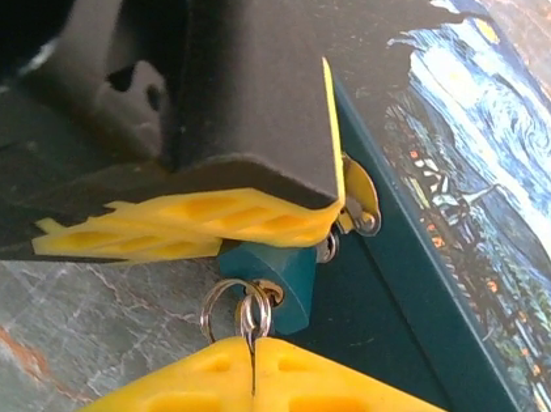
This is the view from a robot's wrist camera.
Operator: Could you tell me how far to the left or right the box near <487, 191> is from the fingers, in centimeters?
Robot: 6.7 centimeters to the right, more or less.
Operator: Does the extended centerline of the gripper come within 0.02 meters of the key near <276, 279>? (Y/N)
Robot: Y
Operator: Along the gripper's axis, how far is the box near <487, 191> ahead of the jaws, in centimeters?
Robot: The box near <487, 191>: 6.2 centimeters.
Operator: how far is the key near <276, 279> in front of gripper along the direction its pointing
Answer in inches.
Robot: 0.6 inches from the fingertips.
